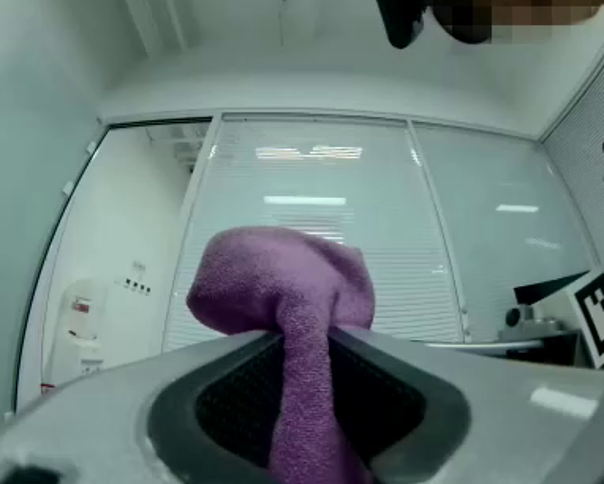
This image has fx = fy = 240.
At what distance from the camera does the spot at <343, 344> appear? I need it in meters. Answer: around 0.097 m
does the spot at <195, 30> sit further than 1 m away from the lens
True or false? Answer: true
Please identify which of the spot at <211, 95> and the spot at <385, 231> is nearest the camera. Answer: the spot at <385, 231>
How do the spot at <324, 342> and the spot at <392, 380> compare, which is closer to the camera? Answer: the spot at <392, 380>
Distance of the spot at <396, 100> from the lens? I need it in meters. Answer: around 1.468 m
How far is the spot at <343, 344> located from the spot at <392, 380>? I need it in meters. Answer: around 0.031 m
